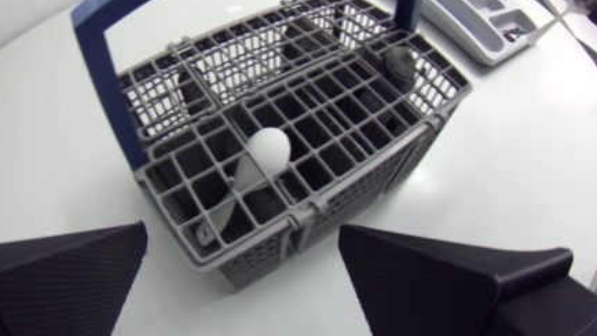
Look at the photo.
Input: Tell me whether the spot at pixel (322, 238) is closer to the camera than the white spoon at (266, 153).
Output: Nope
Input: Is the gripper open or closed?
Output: Open
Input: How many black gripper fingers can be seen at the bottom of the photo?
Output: Two
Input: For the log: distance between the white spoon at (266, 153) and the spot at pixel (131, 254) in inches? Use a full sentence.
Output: The estimated distance from the spot at pixel (131, 254) to the white spoon at (266, 153) is 3.2 inches.
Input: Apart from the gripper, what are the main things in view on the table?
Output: Grey cutlery basket with blue handle, white spoon, grey tray
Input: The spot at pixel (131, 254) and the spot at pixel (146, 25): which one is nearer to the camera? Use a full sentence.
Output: Weighing the spot at pixel (131, 254) against the spot at pixel (146, 25) for camera distance, the nearer is the spot at pixel (131, 254).
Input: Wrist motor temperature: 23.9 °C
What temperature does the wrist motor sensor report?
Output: 23.9 °C
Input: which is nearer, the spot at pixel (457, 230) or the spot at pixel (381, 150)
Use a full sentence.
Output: From the camera's viewpoint, the closer of the spot at pixel (457, 230) and the spot at pixel (381, 150) is the spot at pixel (381, 150).
